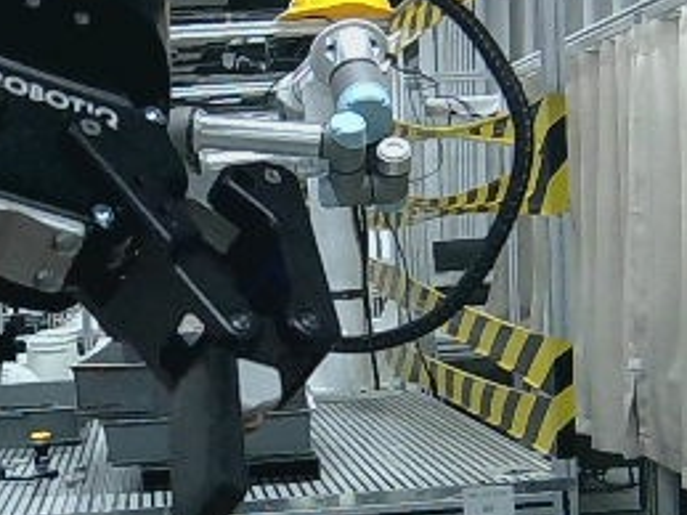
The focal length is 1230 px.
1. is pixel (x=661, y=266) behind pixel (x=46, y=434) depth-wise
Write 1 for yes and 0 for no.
1
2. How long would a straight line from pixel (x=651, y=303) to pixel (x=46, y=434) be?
Roughly 161cm
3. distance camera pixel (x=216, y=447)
Roughly 25cm
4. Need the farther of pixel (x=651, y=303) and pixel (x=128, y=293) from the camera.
Pixel (x=651, y=303)
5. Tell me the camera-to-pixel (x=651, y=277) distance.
Roughly 323cm
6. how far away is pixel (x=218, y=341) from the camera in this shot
Roughly 26cm
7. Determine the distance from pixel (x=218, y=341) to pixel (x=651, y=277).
Roughly 307cm
